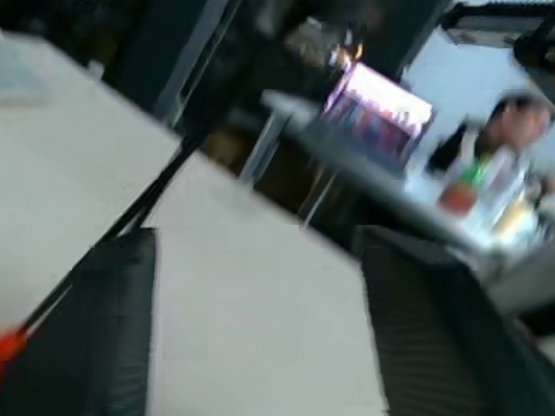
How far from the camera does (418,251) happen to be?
0.300 ft

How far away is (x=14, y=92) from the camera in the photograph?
519mm

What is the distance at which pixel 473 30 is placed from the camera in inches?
7.31

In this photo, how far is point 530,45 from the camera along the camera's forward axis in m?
0.155

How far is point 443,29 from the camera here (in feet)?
0.640

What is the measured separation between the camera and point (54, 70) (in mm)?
700

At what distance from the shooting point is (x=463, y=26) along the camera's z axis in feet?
0.616

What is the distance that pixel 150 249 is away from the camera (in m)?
0.098

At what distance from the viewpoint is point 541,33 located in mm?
155
